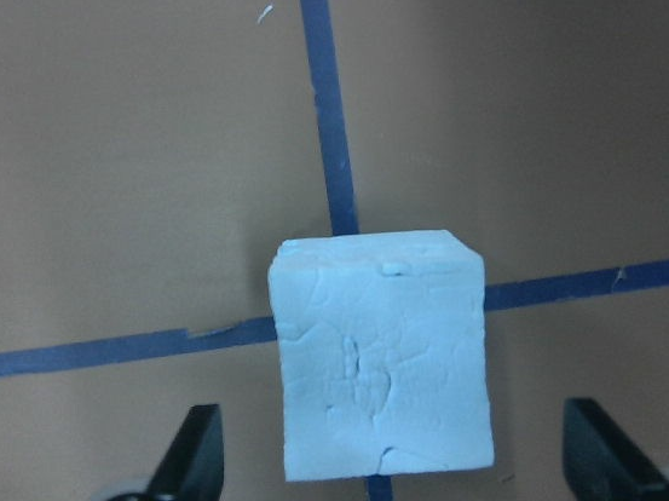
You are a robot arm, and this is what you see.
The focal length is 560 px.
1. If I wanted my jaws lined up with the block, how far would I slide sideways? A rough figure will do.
3 mm left
